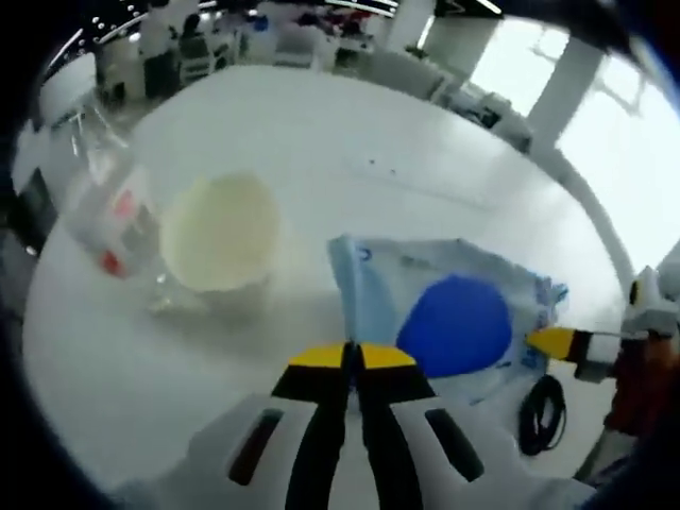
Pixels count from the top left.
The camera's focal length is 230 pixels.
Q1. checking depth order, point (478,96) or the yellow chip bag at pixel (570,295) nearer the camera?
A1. I don't see a yellow chip bag.

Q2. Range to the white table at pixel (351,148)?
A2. 12.6 in

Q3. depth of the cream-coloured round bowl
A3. 3.9 in

